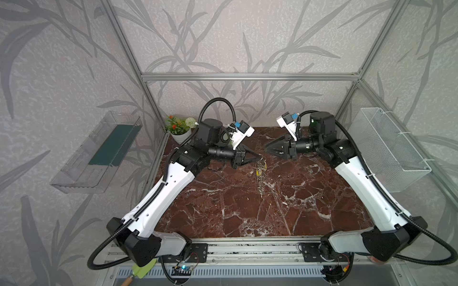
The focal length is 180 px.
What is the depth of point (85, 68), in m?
0.65
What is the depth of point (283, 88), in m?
1.04
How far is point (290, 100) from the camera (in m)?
1.11
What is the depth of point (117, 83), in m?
0.81
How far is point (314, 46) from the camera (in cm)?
86.6
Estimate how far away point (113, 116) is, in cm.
77.6
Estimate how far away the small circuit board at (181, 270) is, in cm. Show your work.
Edge pixels: (171, 270), (191, 270)
Real span ≈ 7.9 cm
Span in pixels = 191 - 171 = 20 px
Depth = focal length · real span / span in pixels = 180 · 7.9 / 20 = 71.1 cm
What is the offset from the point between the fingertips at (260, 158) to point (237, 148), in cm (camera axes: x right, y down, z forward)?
-7.6, -3.6, -5.7
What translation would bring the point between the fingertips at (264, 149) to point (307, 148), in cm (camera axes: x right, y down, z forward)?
13.2, -0.5, -4.5
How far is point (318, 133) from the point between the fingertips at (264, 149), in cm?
17.7
